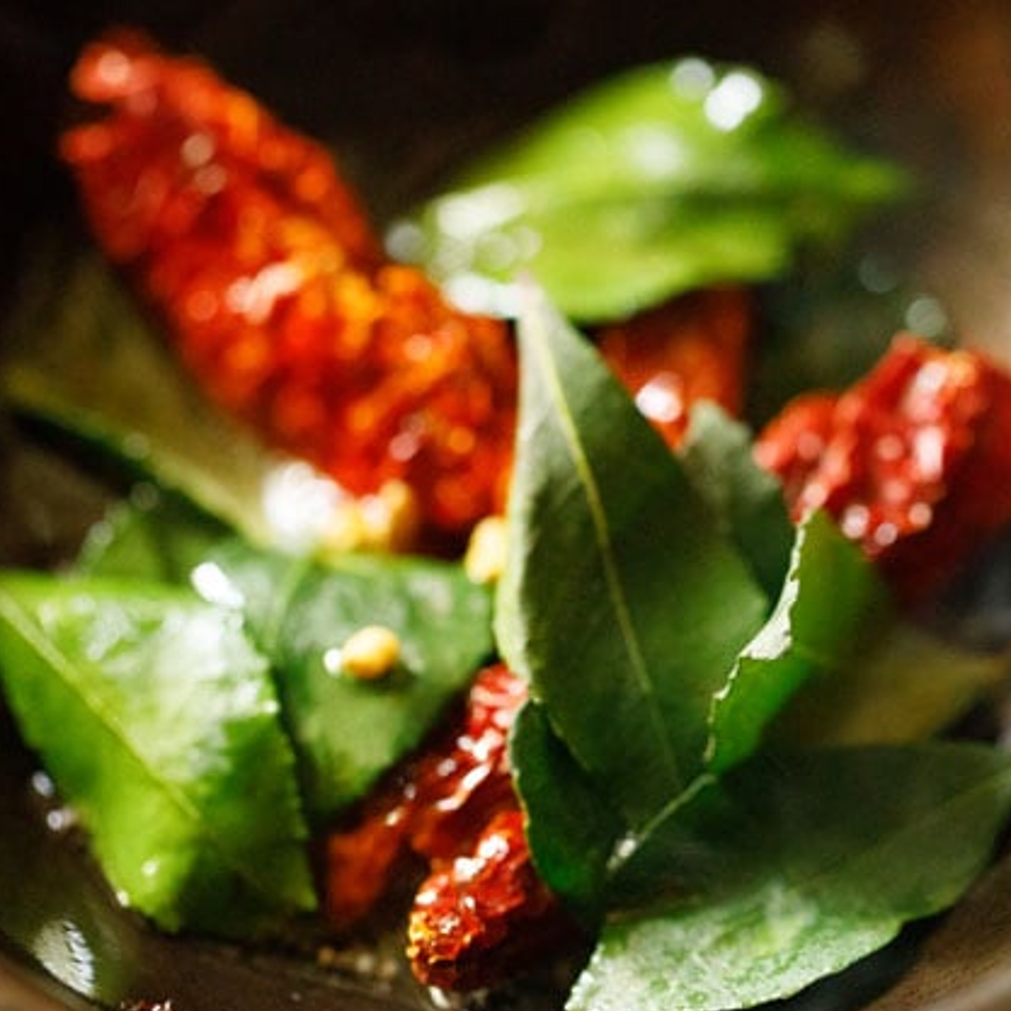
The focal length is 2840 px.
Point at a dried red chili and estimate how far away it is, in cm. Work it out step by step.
Pixel: (289, 284)
Opposite edges: (76, 66), (498, 507)
Apparent span = sqrt((498 - 76)^2 + (507 - 66)^2) = 610 px
True span: about 4.4 cm
Distance from the camera = focal length * true span / apparent span = 2840 * 4.4 / 610 = 20.5 cm
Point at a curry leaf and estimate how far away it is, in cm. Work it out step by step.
Pixel: (612, 575)
Opposite edges: (534, 289), (665, 803)
Apparent span = sqrt((665 - 534)^2 + (803 - 289)^2) = 530 px
True span: about 3.3 cm
Distance from the camera = focal length * true span / apparent span = 2840 * 3.3 / 530 = 17.7 cm
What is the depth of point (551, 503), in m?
0.178
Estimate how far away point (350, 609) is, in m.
0.188
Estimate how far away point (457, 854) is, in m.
0.180
